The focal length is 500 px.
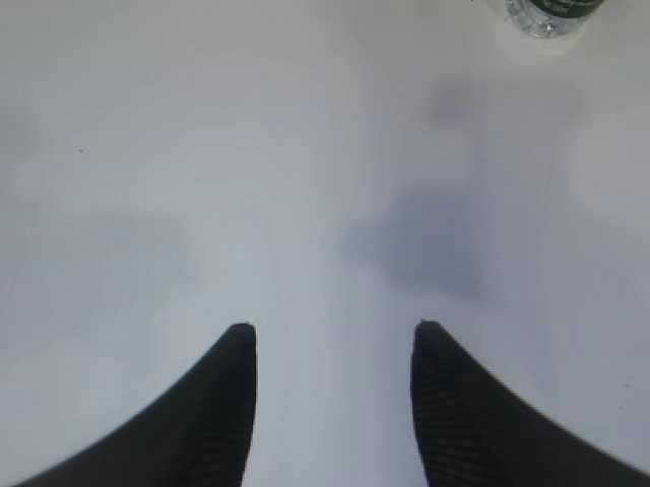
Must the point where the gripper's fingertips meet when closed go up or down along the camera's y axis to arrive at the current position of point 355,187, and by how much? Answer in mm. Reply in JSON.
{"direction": "up", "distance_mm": 57}

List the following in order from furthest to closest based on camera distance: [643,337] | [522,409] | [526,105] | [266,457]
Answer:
[526,105] → [643,337] → [266,457] → [522,409]

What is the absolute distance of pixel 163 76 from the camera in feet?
1.062

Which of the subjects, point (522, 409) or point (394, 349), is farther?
point (394, 349)

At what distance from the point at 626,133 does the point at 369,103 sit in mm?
168

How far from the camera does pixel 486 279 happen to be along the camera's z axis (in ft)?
0.998

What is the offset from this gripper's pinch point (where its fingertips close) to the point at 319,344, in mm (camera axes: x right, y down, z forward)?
(-6, 37, 172)

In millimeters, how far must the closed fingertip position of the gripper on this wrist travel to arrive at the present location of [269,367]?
178

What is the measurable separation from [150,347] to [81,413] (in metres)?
0.050

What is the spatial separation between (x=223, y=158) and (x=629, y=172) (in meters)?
0.258

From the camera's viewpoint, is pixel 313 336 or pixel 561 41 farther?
pixel 561 41

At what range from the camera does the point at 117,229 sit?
0.302m

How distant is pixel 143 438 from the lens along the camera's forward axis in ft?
0.238

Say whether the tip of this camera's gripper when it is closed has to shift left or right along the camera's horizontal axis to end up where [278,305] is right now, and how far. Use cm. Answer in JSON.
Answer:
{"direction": "left", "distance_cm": 3.0}

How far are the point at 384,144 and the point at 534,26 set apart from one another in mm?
127

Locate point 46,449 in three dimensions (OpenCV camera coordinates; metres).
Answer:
(-0.152, 0.122, 0.275)

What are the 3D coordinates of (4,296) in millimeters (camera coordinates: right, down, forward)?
(-185, 40, 291)

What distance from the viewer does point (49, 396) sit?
28.0cm

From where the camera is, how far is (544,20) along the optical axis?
12.62 inches

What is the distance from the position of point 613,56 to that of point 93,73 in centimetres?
34.3

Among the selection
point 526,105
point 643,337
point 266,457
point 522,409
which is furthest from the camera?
point 526,105

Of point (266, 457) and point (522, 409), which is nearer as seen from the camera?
point (522, 409)

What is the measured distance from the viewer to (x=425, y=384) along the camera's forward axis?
106 mm

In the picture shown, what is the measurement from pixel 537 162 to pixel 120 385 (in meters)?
0.285

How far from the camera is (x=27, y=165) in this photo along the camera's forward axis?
1.008 feet

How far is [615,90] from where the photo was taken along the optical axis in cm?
33.4

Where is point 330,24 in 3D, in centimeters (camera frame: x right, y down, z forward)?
(0.4, -13.5, 33.6)
